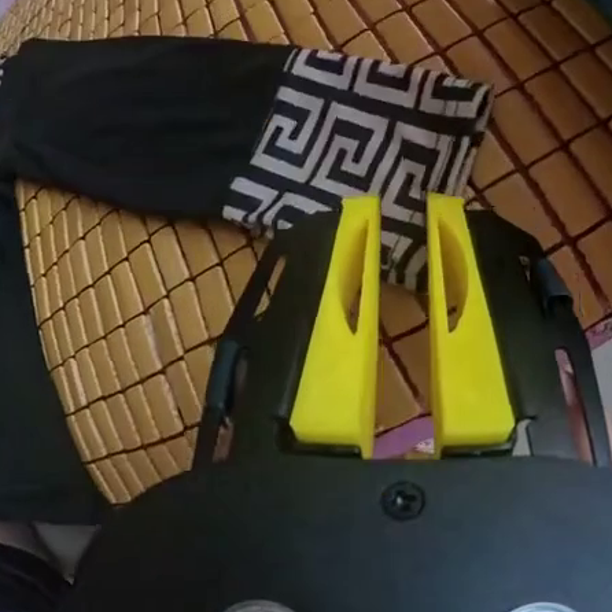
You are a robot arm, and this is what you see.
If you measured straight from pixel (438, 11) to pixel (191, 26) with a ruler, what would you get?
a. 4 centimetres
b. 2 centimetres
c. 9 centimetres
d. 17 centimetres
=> d
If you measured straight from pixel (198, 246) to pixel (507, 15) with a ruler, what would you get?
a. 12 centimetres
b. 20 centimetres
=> b
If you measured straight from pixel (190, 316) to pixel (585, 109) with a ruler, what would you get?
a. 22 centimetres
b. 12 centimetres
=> a
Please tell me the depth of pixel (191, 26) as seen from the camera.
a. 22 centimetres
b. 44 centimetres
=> a
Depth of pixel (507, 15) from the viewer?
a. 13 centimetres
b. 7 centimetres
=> a
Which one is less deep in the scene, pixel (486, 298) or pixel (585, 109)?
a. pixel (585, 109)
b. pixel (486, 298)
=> b
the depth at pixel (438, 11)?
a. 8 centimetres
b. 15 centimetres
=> b
